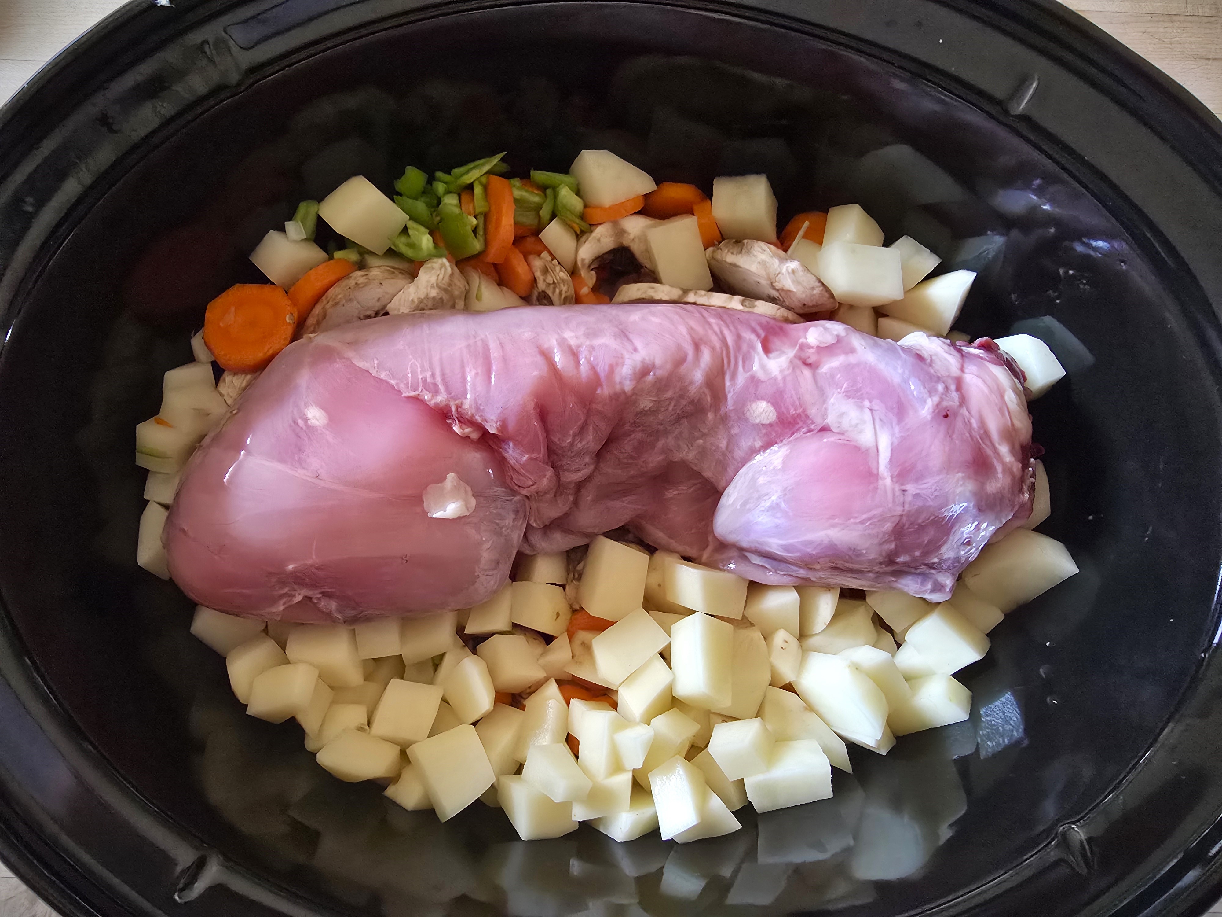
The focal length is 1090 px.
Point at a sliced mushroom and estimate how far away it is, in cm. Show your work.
Position in the image: (702, 301)
Opposite edges: (621, 289), (802, 318)
Apparent size = √((802 − 621)² + (318 − 289)²) = 183 px
Real size ≈ 5.9 cm
Depth = focal length × real size ÷ apparent size = 1090 × 5.9 ÷ 183 = 35.1 cm
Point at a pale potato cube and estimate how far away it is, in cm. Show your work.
Position in the image: (1018, 569)
Opposite edges: (966, 585), (1068, 554)
Apparent size = √((1068 − 966)² + (585 − 554)²) = 107 px
Real size ≈ 3.4 cm
Depth = focal length × real size ÷ apparent size = 1090 × 3.4 ÷ 107 = 34.6 cm
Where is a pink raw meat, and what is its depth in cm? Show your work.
Position in the image: (599, 458)
Opposite edges: (184, 482), (1027, 433)
Apparent size = √((1027 − 184)² + (482 − 433)²) = 844 px
Real size ≈ 24.1 cm
Depth = focal length × real size ÷ apparent size = 1090 × 24.1 ÷ 844 = 31.1 cm
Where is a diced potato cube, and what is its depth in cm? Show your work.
Position in the image: (791, 777)
Opposite edges: (749, 799), (826, 758)
Apparent size = √((826 − 749)² + (799 − 758)²) = 87 px
Real size ≈ 2.5 cm
Depth = focal length × real size ÷ apparent size = 1090 × 2.5 ÷ 87 = 31.3 cm
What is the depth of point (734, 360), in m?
0.32
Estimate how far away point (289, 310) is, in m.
0.34
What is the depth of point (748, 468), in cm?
32.0
